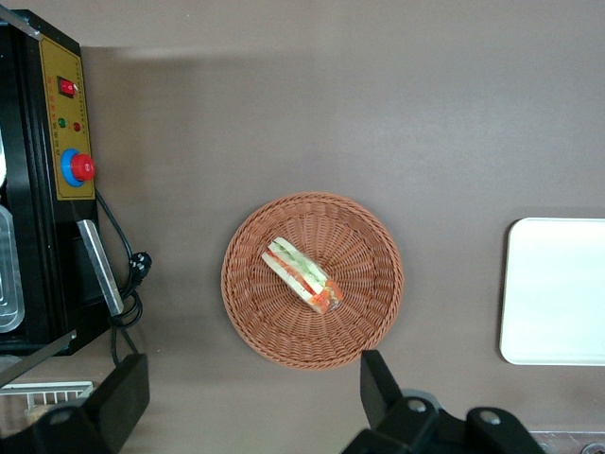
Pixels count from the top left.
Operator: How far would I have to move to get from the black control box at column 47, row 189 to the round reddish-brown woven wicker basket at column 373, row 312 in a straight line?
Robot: 523mm
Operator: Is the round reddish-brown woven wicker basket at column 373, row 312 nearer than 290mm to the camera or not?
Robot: No
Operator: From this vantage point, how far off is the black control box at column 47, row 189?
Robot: 502mm
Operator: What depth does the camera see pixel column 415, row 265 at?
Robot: 643mm
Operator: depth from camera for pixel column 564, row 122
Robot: 615mm
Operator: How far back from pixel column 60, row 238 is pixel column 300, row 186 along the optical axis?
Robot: 106mm
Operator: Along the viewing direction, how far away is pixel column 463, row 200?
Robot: 630mm
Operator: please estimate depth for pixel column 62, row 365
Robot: 666mm
